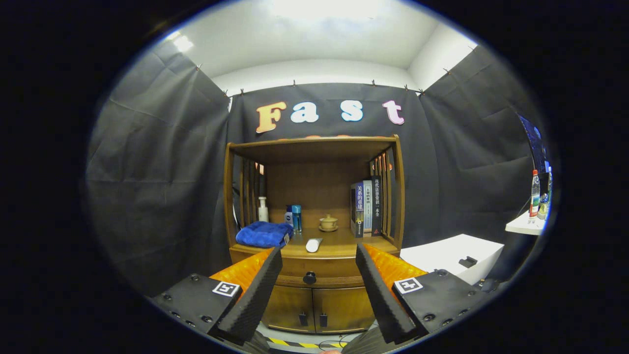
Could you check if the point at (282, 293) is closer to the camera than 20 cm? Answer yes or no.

no

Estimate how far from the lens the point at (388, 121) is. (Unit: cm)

That's 120 cm.

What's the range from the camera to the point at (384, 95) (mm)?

Estimated at 1236 mm.

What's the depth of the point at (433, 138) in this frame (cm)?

Around 115 cm.

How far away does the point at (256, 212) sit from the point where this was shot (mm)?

I'd say 717 mm.

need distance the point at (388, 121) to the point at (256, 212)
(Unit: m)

Roughly 1.28 m.

